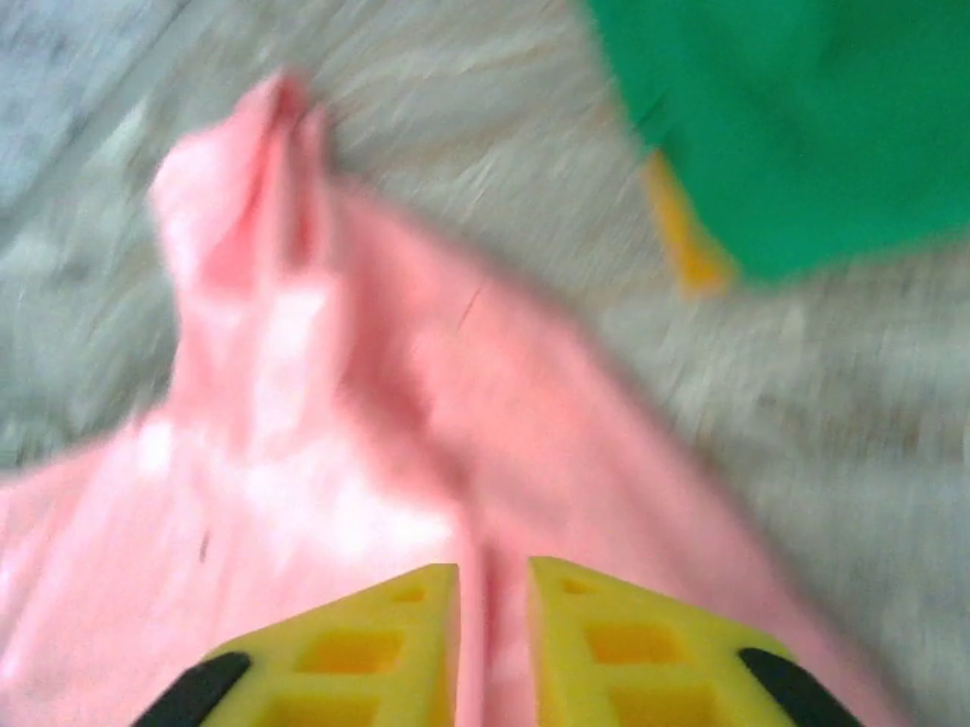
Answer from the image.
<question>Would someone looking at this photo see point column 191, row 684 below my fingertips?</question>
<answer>yes</answer>
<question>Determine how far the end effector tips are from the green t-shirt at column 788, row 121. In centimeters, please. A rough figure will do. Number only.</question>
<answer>9</answer>
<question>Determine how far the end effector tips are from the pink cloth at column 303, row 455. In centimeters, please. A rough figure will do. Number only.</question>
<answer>13</answer>
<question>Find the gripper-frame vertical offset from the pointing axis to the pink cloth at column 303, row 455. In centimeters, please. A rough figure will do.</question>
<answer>down: 4</answer>
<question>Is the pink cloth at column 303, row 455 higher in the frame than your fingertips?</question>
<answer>yes</answer>
